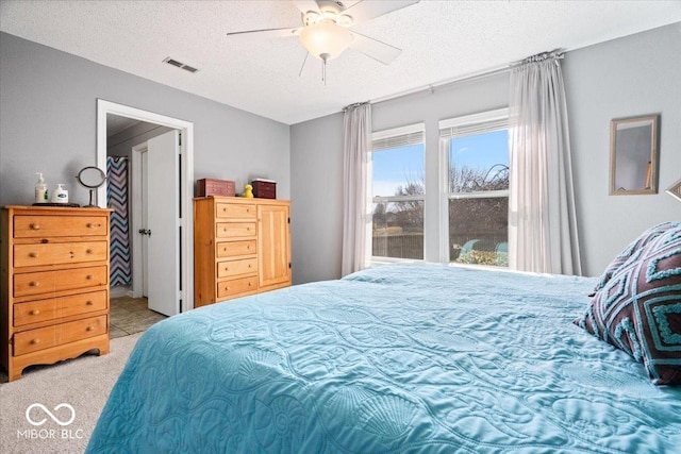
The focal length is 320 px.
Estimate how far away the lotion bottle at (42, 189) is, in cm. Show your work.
Opposite edges: (41, 172), (41, 203)
True size: about 23.1 cm
Size in pixels = 203 - 172 = 31 px
Depth = focal length * true size / size in pixels = 320 * 23.1 / 31 = 238.5 cm
